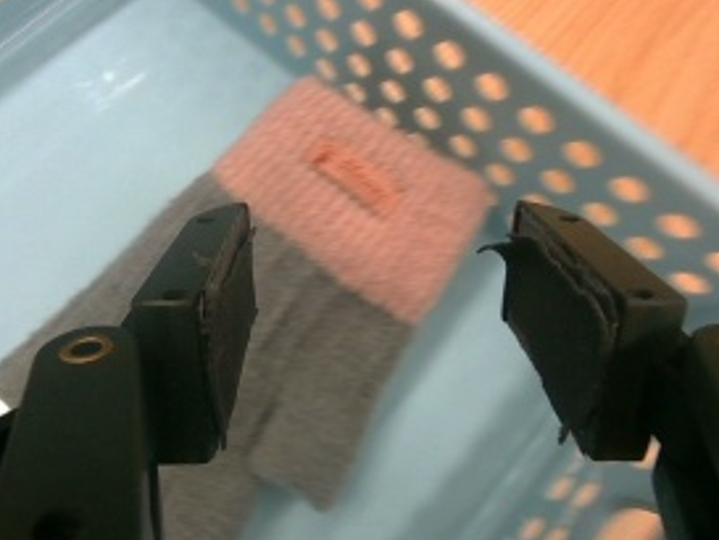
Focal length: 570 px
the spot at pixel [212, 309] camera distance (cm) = 8
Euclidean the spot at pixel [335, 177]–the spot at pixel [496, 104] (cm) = 5
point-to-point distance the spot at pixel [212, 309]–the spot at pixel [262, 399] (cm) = 10
